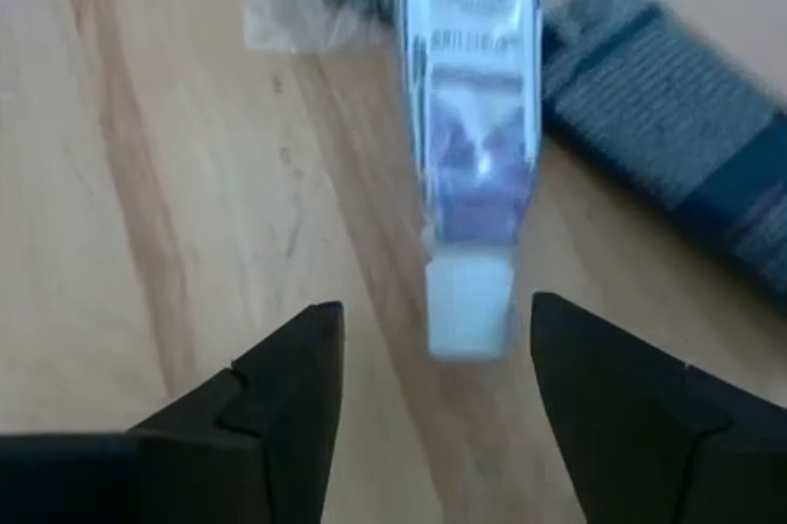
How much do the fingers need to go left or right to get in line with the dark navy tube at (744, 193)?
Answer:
Best guess: 2.2 in right.
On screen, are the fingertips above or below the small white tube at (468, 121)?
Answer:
In the camera image, the fingertips are below the small white tube at (468, 121).
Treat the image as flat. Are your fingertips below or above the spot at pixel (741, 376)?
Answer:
The fingertips appear above the spot at pixel (741, 376) in the image.
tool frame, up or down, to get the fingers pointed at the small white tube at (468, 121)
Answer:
The gripper should go up.
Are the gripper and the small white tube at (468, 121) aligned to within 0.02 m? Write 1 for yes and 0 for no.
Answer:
0
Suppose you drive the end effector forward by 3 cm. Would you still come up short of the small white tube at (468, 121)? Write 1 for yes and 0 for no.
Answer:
0
